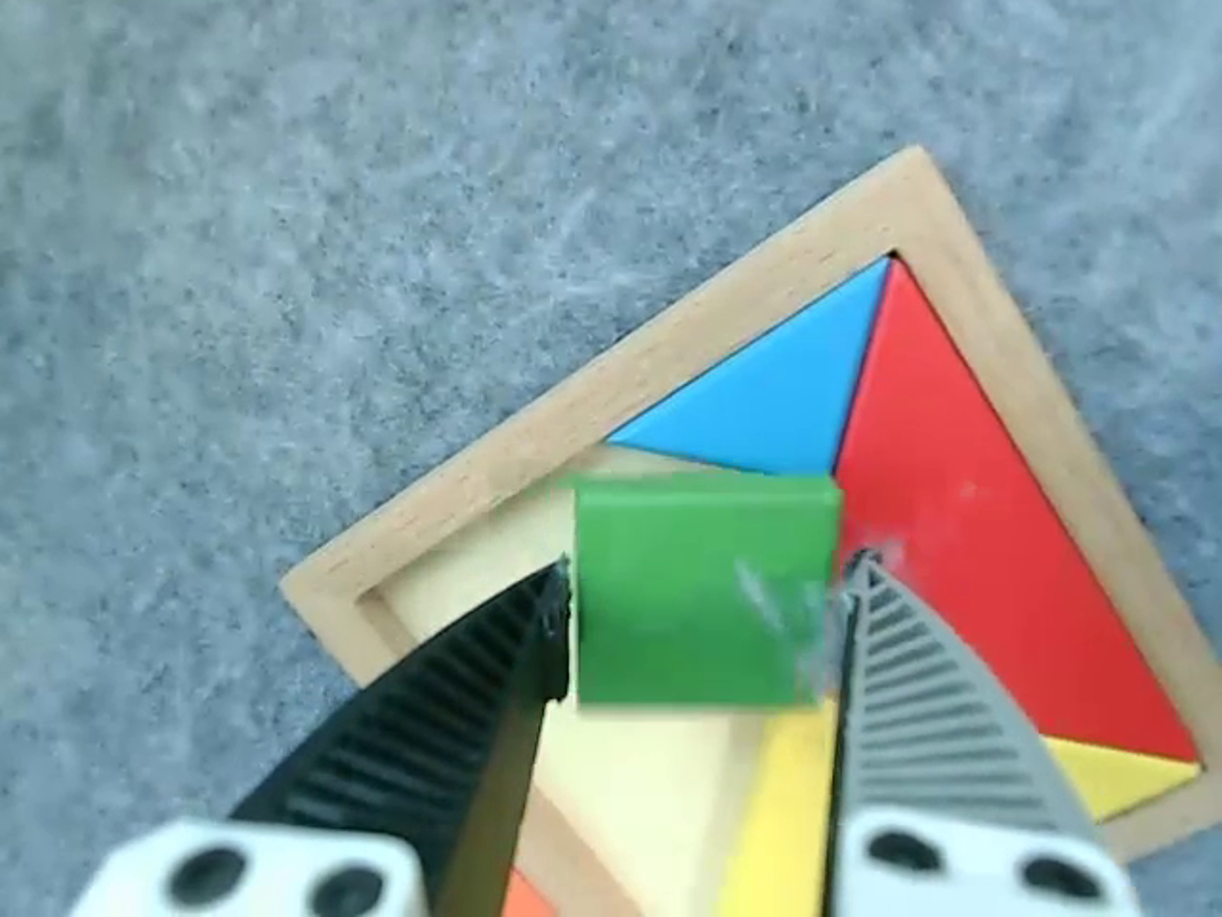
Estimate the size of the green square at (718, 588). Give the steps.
True span: about 3.6 cm
Endpoints: (575, 587), (825, 590)
Apparent span = sqrt((825 - 575)^2 + (590 - 587)^2) = 250 px
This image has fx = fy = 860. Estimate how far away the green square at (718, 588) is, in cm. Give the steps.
Distance = focal length * true span / apparent span = 860 * 3.6 / 250 = 12.4 cm
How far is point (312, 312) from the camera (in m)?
0.14
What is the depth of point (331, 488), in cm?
14.8
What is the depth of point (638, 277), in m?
0.13
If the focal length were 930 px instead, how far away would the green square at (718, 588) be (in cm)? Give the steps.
Distance = focal length * true span / apparent span = 930 * 3.6 / 250 = 13.4 cm
